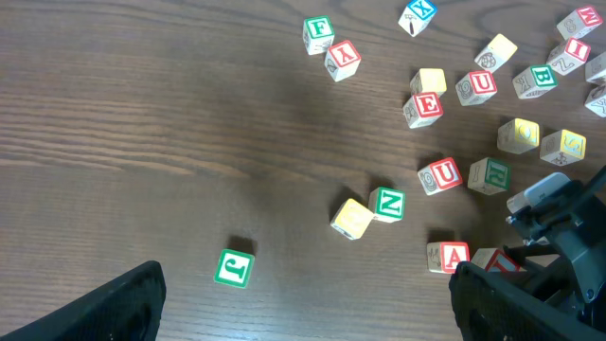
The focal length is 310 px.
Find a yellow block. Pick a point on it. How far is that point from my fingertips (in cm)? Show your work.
Where the fingertips would meet: at (302, 280), depth ≈ 9.5 cm
Yellow block: at (504, 47), depth ≈ 38.4 cm
Ahead = object depth − fingertip depth = 38.4 − 9.5 = 28.9 cm
Right of the fingertips ≈ 25.1 cm
Down from the fingertips ≈ -18.9 cm
Straight-line distance = √(ahead² + right² + down²) = √(28.9² + 25.1² + (-18.9)²) = 42.7 cm
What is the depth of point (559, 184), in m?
0.220
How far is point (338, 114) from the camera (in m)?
0.371
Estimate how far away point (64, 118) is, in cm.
33.8
